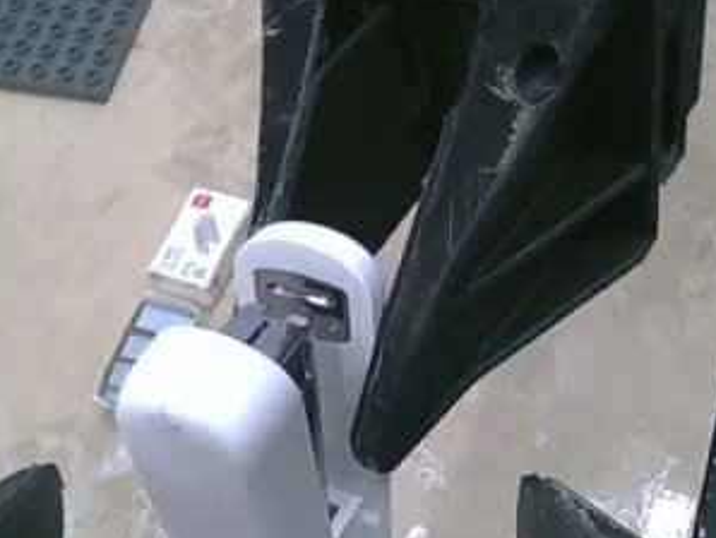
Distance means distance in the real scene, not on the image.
How far from the spot at pixel (18, 378) is the spot at pixel (102, 102)?
~17.1 cm
Who is nearer to the camera, the spot at pixel (705, 361) or the spot at pixel (102, 102)?
the spot at pixel (705, 361)
does the spot at pixel (366, 267) sit further than 11 cm away from the lens
True or false?
true
Please report the distance between the lens and the spot at pixel (114, 97).
~52.3 cm
